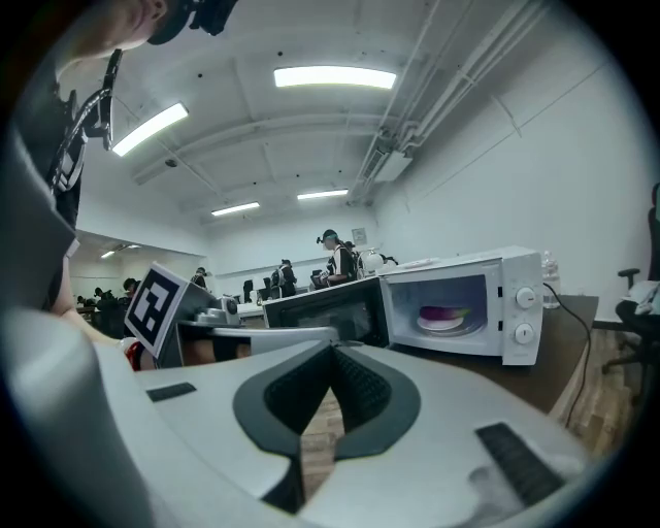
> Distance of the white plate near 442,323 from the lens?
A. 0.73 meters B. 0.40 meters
B.
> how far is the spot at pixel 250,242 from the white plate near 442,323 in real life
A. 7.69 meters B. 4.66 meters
B.
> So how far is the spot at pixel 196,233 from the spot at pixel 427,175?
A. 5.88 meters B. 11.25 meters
A.
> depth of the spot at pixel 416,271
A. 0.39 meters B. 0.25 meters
A.
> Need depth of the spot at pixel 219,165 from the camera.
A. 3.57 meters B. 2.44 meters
B.
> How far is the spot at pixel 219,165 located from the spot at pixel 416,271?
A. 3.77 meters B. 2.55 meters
A.
